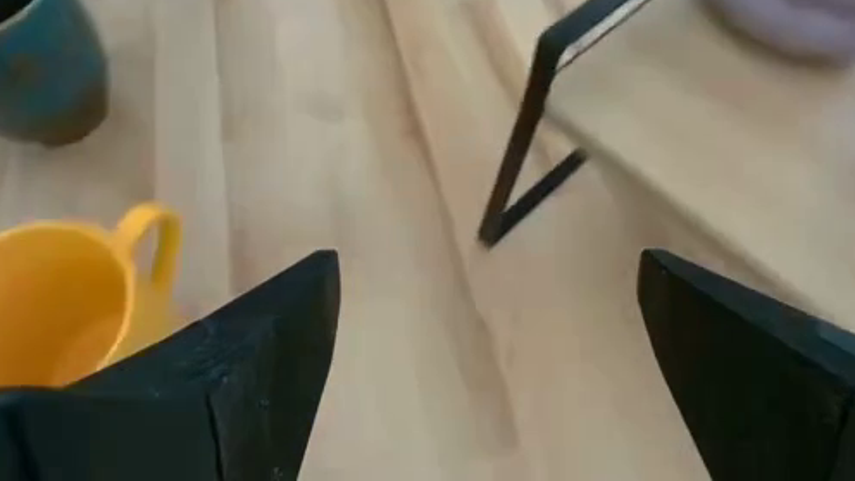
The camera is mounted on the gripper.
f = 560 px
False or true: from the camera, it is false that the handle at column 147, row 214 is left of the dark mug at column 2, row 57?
True
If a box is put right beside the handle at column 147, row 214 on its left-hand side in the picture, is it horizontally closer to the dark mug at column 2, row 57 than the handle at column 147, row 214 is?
Yes
